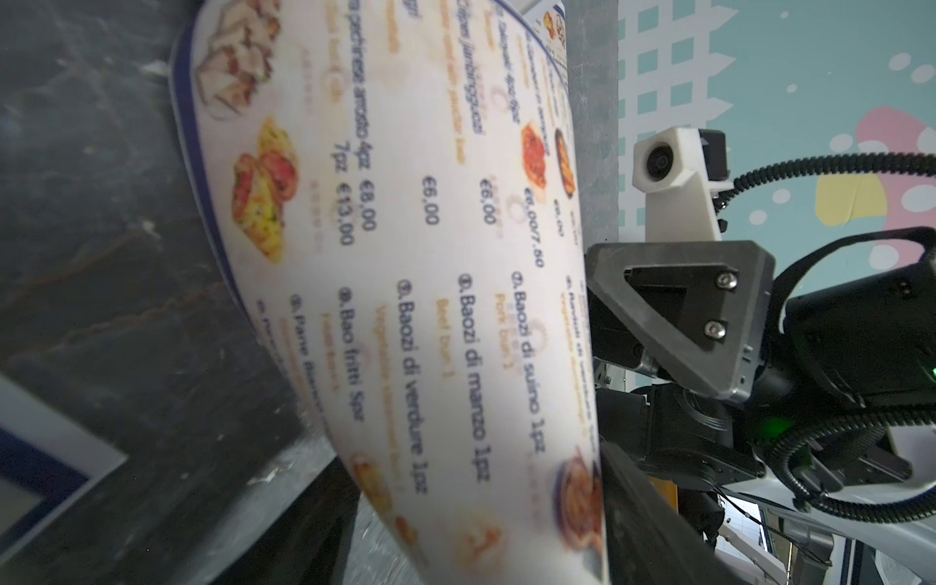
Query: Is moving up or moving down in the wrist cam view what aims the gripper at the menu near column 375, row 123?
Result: up
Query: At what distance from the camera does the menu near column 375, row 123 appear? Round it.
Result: 6 cm
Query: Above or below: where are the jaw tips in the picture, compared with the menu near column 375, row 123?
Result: below
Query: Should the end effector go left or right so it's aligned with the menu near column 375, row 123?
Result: left
